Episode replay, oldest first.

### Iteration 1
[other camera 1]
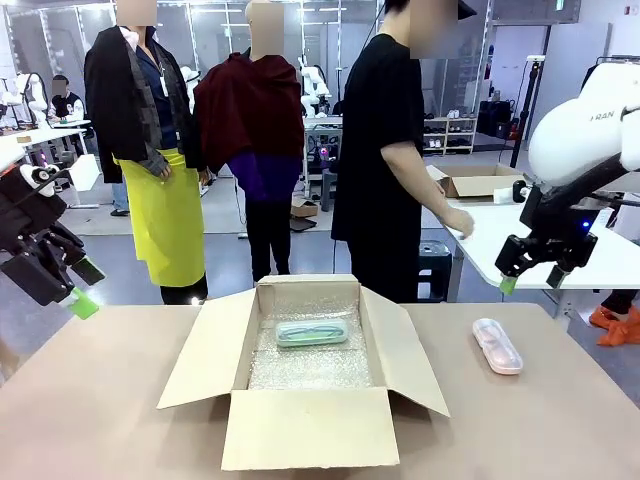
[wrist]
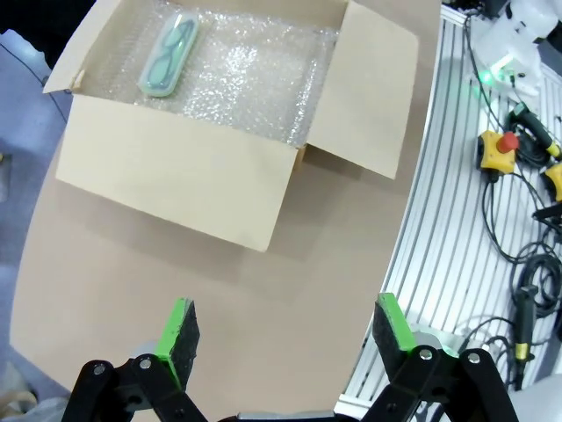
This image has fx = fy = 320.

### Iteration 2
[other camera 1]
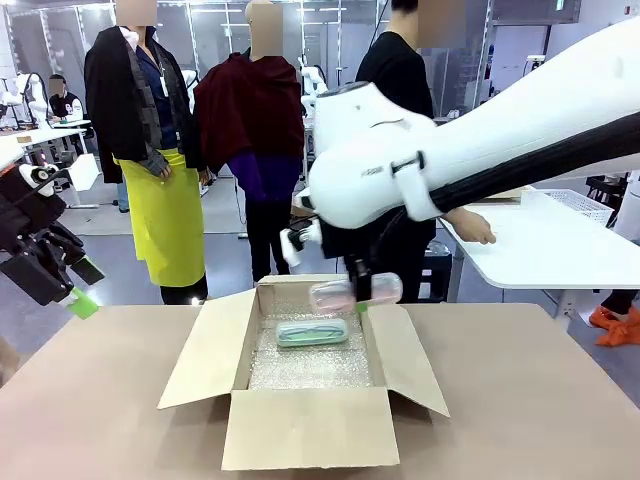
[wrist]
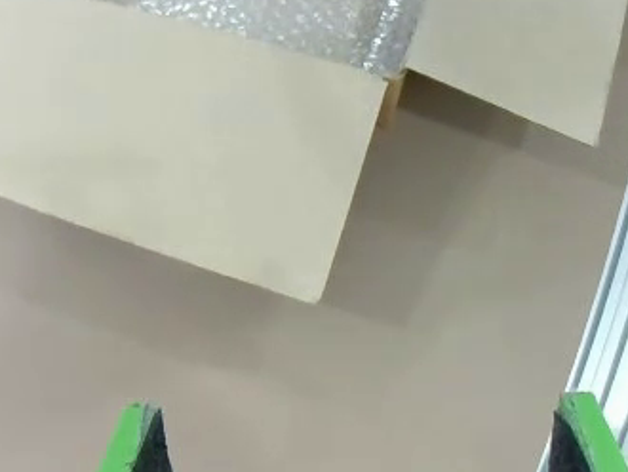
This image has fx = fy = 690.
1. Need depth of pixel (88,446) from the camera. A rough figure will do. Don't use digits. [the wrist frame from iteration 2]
Eighteen inches
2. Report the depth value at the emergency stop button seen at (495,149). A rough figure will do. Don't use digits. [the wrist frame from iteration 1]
Twenty-two inches
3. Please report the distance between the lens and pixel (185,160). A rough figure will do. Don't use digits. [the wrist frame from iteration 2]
Fifteen inches
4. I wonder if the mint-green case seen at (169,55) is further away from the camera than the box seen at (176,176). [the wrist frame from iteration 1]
Yes
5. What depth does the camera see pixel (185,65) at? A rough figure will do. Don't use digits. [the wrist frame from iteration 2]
Fifteen inches
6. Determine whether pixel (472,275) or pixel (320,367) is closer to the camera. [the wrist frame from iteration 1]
Pixel (320,367)
